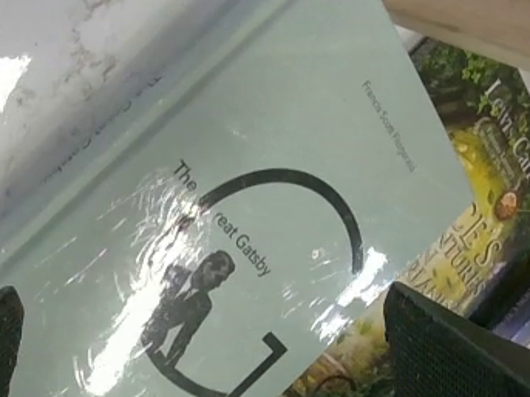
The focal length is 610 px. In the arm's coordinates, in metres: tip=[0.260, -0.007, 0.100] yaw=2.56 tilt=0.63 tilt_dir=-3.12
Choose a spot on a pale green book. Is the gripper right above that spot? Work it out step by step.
Pale green book: pixel (189, 263)
Where the gripper would land: (75, 165)
Offset right in the picture ≈ 0.034 m
Offset up in the picture ≈ -0.042 m
Picture right, in the arm's axes = (cos(yaw), sin(yaw)) = (cos(2.56), sin(2.56)) = (-0.836, 0.549)
Picture up, in the arm's axes = (-sin(yaw), cos(yaw)) = (-0.549, -0.836)
Move = offset right × picture right + offset up × picture up = 0.034 × (-0.836, 0.549) + (-0.042) × (-0.549, -0.836) = (-0.005, 0.054) m
Goal = tip + move = (0.260, -0.007) + (-0.005, 0.054) = (0.255, 0.047) m
Distance to move = √((-0.005)² + 0.054²) = 0.054 m
Lined up (within 0.02 m)? 0.054 ≥ 0.02, so no
